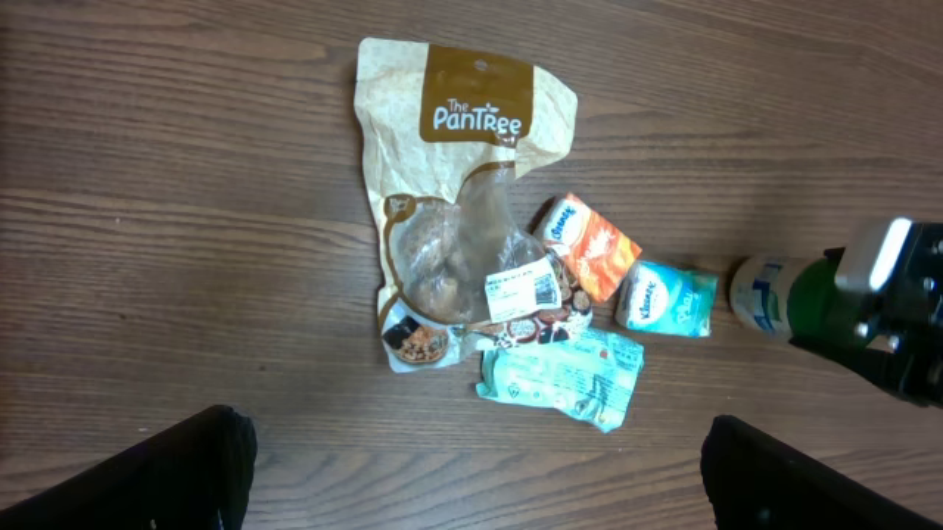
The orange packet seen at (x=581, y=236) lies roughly 27.0 centimetres from the fingertips.
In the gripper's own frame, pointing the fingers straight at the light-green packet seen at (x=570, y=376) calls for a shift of 7.1 centimetres to the right and 15.1 centimetres down.
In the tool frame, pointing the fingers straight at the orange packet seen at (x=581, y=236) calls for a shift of 7.8 centimetres to the right and 6.1 centimetres down.
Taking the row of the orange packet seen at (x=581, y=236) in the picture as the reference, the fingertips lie below it.
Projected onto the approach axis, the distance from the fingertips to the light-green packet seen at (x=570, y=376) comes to 20.5 centimetres.
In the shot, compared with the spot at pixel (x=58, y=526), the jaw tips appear higher.
